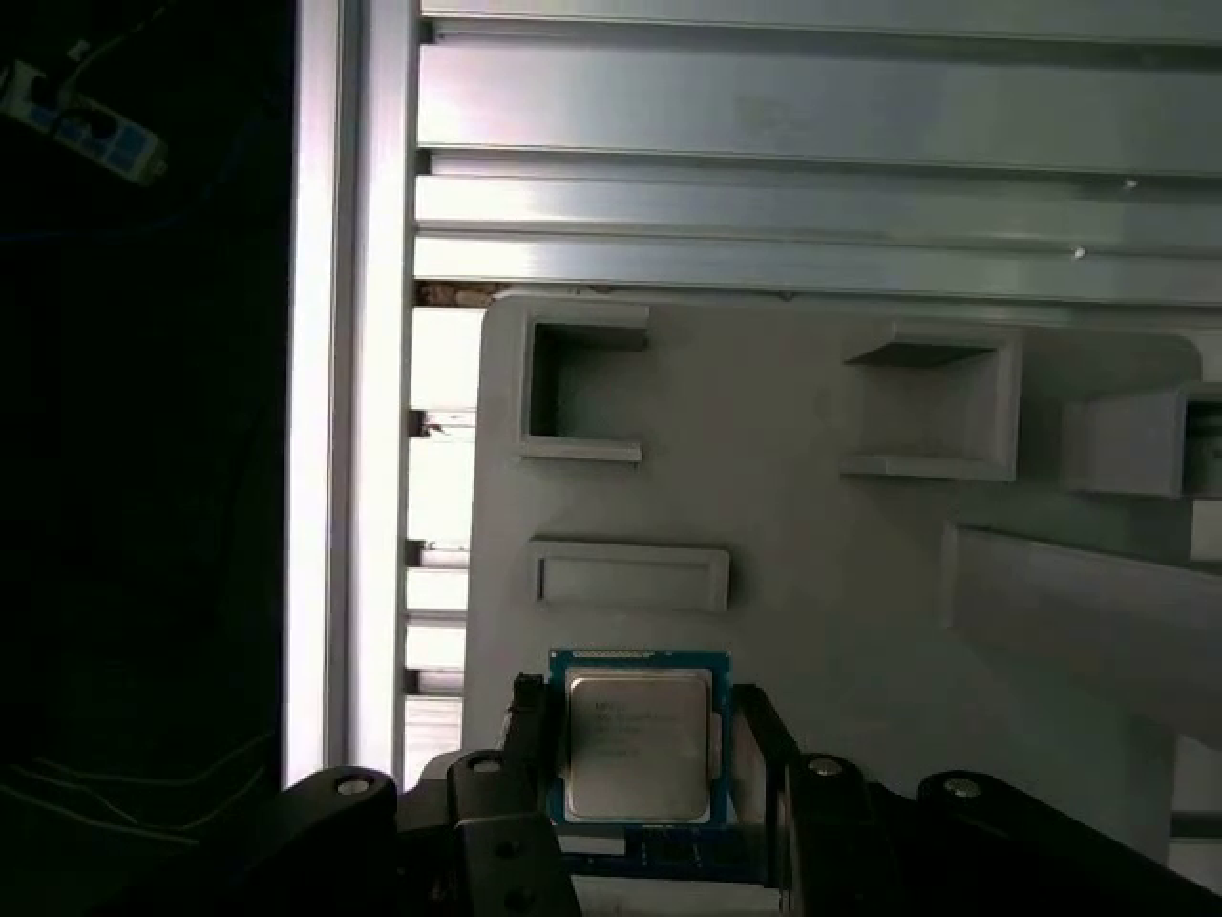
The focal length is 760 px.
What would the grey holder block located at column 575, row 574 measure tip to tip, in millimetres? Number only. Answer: 56
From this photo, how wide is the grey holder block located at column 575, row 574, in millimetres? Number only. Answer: 18
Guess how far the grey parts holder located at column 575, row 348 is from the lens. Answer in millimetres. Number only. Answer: 223
